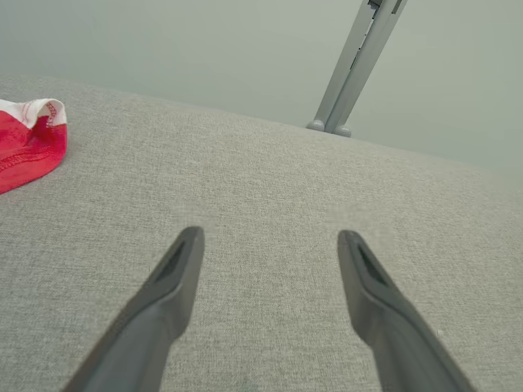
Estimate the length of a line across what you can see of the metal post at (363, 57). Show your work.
Physical span ≈ 6.8 cm
Endpoints: (342, 48), (375, 63)
Span in the image = √((375 − 342)² + (63 − 48)²) = 36 px
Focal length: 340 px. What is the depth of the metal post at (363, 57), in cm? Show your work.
Depth = focal length × physical span / span in the image = 340 × 6.8 / 36 = 64.2 cm
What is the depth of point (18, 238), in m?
0.174
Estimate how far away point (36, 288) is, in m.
0.159
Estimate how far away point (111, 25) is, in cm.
52.0
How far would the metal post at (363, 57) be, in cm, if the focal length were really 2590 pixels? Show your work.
Depth = focal length × physical span / span in the image = 2590 × 6.8 / 36 = 489.2 cm
